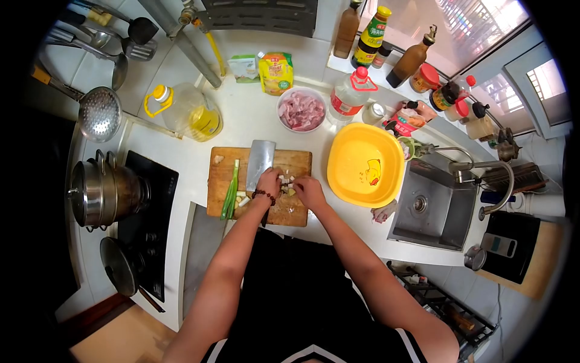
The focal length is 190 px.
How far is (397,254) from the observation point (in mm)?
675

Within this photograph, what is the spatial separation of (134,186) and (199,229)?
1.408 ft

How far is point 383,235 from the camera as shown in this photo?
0.677m

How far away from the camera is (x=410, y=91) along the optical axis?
0.537 meters

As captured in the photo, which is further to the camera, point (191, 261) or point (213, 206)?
point (191, 261)

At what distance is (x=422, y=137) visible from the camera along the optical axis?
694 millimetres

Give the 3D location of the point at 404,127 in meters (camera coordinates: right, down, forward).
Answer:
(0.426, -0.194, 0.613)

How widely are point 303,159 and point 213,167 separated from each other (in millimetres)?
353

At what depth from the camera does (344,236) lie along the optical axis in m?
0.438

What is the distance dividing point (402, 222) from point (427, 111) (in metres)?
0.633

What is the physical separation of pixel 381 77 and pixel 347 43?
7.04 inches

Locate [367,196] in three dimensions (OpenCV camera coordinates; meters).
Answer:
(0.282, 0.075, 0.677)

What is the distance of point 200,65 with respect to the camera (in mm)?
539

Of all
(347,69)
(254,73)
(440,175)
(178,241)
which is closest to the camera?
(347,69)

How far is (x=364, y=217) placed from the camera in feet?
2.250

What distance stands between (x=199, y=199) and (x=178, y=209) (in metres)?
0.135

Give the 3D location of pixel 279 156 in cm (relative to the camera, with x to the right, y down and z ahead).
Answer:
(-5.4, -7.7, 67.9)

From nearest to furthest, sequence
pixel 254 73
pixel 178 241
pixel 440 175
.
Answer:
pixel 254 73, pixel 178 241, pixel 440 175

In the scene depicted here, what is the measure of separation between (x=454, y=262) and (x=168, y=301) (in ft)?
5.312

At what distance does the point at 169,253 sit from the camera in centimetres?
70.6

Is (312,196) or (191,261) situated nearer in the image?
(312,196)

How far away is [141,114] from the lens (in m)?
0.436

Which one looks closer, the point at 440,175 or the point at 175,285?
the point at 175,285
